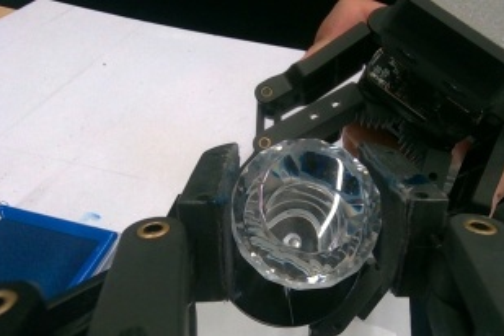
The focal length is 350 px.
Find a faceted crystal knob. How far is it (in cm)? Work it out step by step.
Pixel: (305, 193)
Edges: (305, 141), (305, 287)
Apparent size = 287 - 141 = 146 px
Real size ~ 3.9 cm
Depth = focal length * real size / apparent size = 350 * 3.9 / 146 = 9.3 cm
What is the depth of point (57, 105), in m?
0.332
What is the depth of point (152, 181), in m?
0.279
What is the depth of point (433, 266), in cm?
8.3
